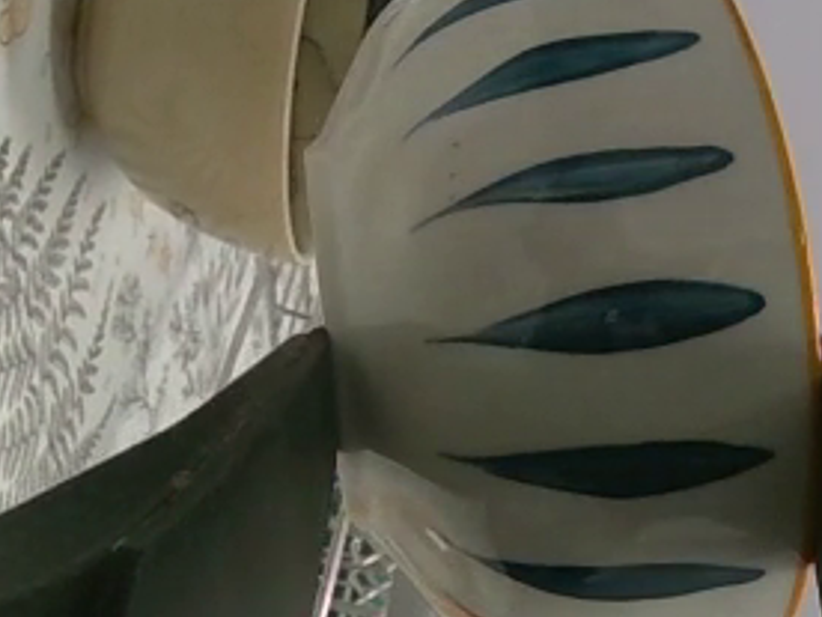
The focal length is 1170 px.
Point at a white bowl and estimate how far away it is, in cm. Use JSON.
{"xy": [564, 275], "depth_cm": 12.7}
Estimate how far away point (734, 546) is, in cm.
13.1
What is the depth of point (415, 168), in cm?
13.7
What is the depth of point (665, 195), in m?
0.13
